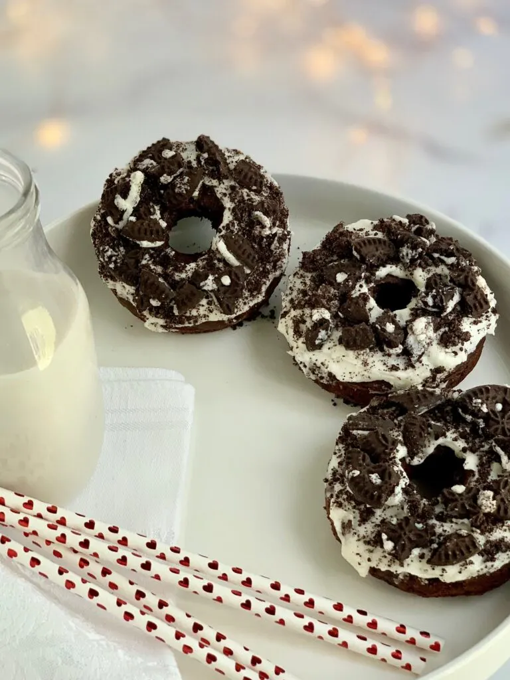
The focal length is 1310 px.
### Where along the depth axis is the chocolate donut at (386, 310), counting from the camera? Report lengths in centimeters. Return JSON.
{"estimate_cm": 48.5}

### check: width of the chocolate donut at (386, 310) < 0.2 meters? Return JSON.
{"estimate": true}

